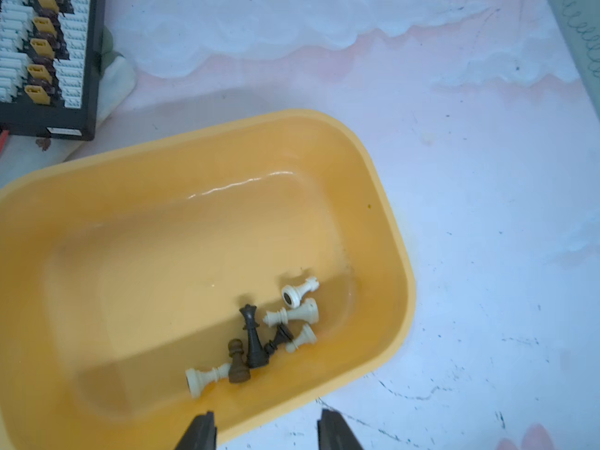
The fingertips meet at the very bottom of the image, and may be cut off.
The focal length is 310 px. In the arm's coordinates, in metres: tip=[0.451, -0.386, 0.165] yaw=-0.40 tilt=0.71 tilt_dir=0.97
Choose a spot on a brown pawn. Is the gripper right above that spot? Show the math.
Brown pawn: at (238, 375)
Spot straight below the gripper: (236, 375)
Gap right in the picture ~ 0.001 m
Gap up in the picture ~ -0.001 m
Picture right, in the arm's axes = (cos(yaw), sin(yaw)) = (cos(-0.40), sin(-0.40)) = (0.921, -0.389)
Picture up, in the arm's axes = (-sin(yaw), cos(yaw)) = (0.389, 0.921)
Move = gap right * picture right + gap up * picture up = 0.001 * (0.921, -0.389) + (-0.001) * (0.389, 0.921) = (0.001, -0.001) m
Target = tip + move = (0.451, -0.386) + (0.001, -0.001) = (0.452, -0.387) m
Distance to move = sqrt(0.001**2 + (-0.001)**2) = 0.001 m
Lined up (within 0.02 m)? 0.001 < 0.02, so yes
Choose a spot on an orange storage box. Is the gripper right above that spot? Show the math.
Orange storage box: at (120, 252)
Spot straight below the gripper: (236, 375)
Gap right in the picture ~ -0.086 m
Gap up in the picture ~ 0.081 m
Picture right, in the arm's axes = (cos(yaw), sin(yaw)) = (cos(-0.40), sin(-0.40)) = (0.921, -0.389)
Picture up, in the arm's axes = (-sin(yaw), cos(yaw)) = (0.389, 0.921)
Move = gap right * picture right + gap up * picture up = -0.086 * (0.921, -0.389) + 0.081 * (0.389, 0.921) = (-0.048, 0.108) m
Target = tip + move = (0.451, -0.386) + (-0.048, 0.108) = (0.403, -0.278) m
Distance to move = sqrt((-0.048)**2 + 0.108**2) = 0.118 m
Lined up (within 0.02 m)? 0.118 >= 0.02, so no
